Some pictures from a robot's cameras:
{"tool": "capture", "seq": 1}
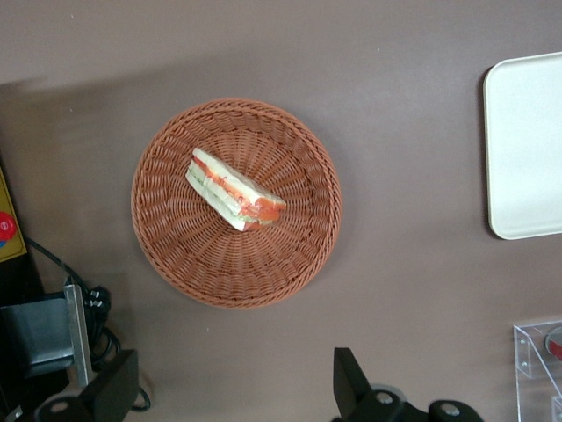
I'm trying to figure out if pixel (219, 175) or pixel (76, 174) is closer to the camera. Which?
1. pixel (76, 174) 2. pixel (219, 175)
2
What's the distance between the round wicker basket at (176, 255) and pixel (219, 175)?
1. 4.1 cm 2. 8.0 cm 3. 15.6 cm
3
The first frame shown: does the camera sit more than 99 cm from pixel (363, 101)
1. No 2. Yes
1
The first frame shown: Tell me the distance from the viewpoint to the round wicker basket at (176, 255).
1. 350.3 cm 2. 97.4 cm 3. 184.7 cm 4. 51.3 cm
4
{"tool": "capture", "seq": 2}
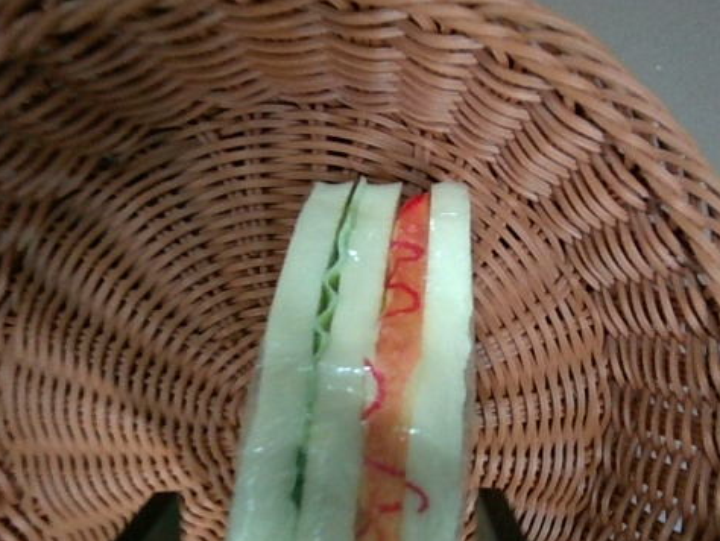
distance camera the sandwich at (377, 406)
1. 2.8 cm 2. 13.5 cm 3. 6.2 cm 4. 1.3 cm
2
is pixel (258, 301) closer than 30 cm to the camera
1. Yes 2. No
1
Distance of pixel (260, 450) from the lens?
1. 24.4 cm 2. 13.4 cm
2
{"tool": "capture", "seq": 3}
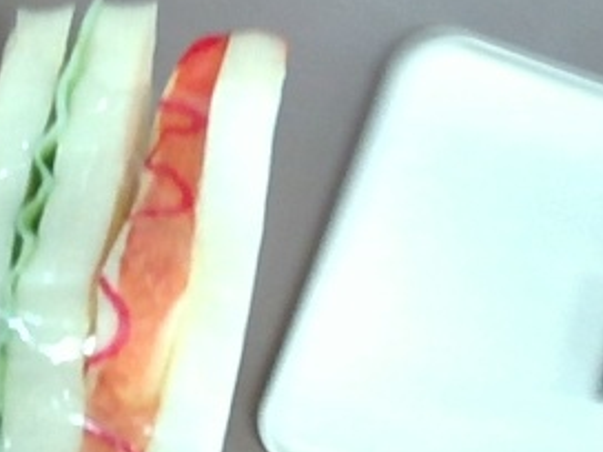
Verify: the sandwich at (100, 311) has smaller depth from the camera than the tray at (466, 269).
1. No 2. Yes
2
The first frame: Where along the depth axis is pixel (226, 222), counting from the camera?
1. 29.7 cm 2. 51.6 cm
2
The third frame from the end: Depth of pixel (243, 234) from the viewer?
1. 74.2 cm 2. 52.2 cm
2
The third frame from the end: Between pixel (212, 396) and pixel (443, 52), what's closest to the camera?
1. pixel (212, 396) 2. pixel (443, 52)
2
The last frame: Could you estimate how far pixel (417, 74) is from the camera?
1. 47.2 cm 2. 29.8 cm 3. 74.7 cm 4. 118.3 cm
1
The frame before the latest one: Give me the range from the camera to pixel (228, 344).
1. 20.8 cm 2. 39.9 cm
1
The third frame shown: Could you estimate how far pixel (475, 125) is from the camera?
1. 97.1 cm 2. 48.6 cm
2
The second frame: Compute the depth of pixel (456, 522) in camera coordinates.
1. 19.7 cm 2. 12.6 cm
2
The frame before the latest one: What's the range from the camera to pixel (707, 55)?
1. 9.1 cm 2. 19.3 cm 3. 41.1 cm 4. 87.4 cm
2
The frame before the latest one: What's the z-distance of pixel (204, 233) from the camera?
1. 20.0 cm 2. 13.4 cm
1
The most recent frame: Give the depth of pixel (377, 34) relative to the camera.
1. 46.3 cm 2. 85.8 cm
1
